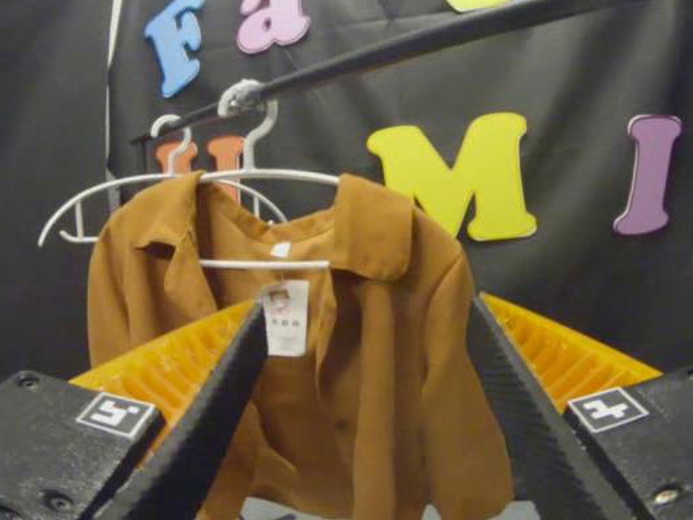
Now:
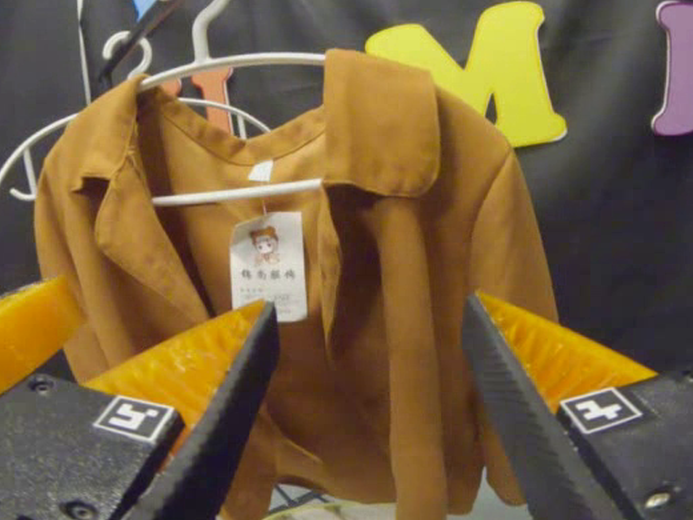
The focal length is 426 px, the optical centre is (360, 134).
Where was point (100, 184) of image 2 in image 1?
[166, 248]
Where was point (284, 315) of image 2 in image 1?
[286, 351]
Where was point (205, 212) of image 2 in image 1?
[238, 275]
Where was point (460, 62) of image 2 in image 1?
[448, 163]
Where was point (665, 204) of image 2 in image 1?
[621, 293]
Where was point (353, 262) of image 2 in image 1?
[344, 319]
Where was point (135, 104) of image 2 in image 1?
[194, 192]
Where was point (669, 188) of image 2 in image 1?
[626, 279]
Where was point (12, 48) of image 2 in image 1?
[45, 89]
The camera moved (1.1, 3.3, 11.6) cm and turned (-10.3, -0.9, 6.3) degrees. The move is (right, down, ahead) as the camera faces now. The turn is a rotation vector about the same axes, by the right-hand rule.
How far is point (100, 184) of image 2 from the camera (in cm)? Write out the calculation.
Same point in image 1: (166, 248)
Lens distortion: too large to triangulate
Depth ~ 25.5 cm
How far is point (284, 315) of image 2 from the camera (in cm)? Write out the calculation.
Same point in image 1: (286, 351)
Lens distortion: too large to triangulate
Depth ~ 25.0 cm
